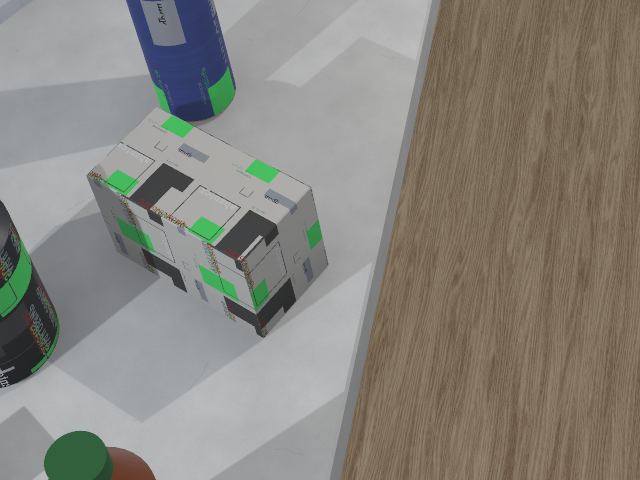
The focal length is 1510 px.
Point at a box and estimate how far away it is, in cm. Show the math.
Position in the image: (210, 220)
Edges: (107, 156), (315, 279)
Apparent size = sqrt((315 - 107)^2 + (279 - 156)^2) = 242 px
True size ≈ 14.5 cm
Distance from the camera = focal length * true size / apparent size = 1510 * 14.5 / 242 = 90.5 cm
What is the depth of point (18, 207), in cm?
98.7
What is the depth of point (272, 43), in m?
1.046
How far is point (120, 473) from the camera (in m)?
0.720
